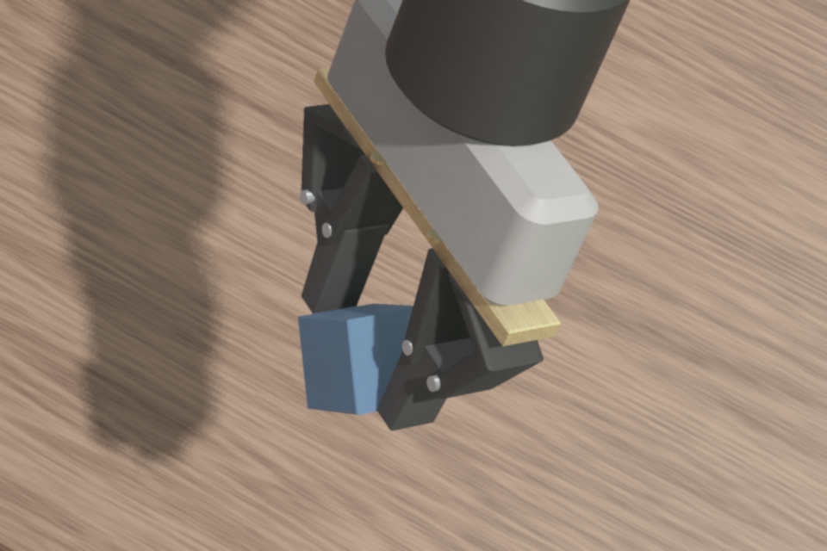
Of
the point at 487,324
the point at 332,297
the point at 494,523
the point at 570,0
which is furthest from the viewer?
the point at 494,523

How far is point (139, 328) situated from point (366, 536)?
0.412 ft

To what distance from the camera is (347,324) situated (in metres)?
0.78

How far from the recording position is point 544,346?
1.04 m

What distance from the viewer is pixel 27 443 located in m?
1.03

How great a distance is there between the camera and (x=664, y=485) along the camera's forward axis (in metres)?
1.03

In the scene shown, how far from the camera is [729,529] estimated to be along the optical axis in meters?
1.02

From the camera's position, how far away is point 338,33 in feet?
3.53

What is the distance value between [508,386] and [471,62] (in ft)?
1.19

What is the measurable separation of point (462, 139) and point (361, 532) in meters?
0.34

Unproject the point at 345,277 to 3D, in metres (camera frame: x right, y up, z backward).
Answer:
(-0.021, -0.001, -0.797)

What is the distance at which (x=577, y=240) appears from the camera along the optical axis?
710 millimetres

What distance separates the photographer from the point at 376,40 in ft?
2.43

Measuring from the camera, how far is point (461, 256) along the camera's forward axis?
721 millimetres

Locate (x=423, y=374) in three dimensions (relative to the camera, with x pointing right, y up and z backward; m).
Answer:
(0.003, -0.029, -0.756)

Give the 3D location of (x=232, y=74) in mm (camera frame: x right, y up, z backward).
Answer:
(-75, 84, -1070)

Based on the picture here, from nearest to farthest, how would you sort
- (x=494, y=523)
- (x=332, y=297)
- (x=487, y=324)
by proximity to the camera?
1. (x=487, y=324)
2. (x=332, y=297)
3. (x=494, y=523)

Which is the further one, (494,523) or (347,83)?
(494,523)

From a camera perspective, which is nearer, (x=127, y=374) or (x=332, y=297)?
(x=332, y=297)

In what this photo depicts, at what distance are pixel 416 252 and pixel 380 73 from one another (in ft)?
1.02

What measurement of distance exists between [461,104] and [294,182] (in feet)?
1.20

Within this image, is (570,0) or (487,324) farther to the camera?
(487,324)

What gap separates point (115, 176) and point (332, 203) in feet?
0.94
